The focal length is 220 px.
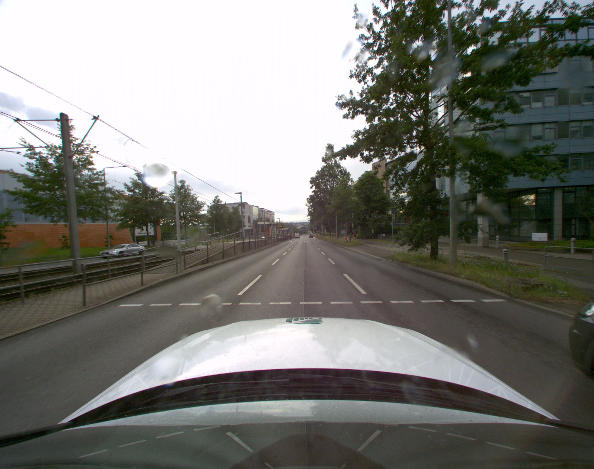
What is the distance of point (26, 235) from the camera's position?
104 feet

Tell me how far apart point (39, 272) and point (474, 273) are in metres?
19.2

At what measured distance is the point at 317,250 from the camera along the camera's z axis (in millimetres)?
21996

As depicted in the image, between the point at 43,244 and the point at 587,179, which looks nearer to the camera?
the point at 587,179

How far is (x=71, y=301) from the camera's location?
18.0ft

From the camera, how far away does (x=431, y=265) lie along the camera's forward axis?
29.5 feet

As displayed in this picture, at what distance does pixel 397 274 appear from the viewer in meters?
8.47

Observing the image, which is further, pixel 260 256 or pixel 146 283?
pixel 260 256

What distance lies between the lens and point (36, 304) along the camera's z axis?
525 centimetres

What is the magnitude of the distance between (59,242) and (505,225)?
63.5m

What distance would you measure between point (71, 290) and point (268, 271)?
616 centimetres

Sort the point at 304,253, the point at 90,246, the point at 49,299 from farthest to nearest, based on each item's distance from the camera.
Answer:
1. the point at 90,246
2. the point at 304,253
3. the point at 49,299

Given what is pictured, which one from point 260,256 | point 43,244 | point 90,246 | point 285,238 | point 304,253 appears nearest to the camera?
point 260,256

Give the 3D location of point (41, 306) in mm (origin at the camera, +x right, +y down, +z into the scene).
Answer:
(-5972, 1652, 5103)

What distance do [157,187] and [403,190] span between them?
128ft

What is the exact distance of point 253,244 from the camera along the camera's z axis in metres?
23.4

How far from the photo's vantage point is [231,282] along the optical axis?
24.2 ft

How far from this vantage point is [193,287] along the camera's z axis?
6.76 m

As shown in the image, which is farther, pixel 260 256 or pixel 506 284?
pixel 260 256

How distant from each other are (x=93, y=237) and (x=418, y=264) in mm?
49857

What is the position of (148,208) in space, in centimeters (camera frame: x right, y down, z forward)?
(-2323, -372, 3388)

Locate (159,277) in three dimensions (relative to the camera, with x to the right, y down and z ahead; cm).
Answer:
(-518, 160, 812)

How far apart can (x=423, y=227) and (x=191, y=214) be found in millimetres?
47924
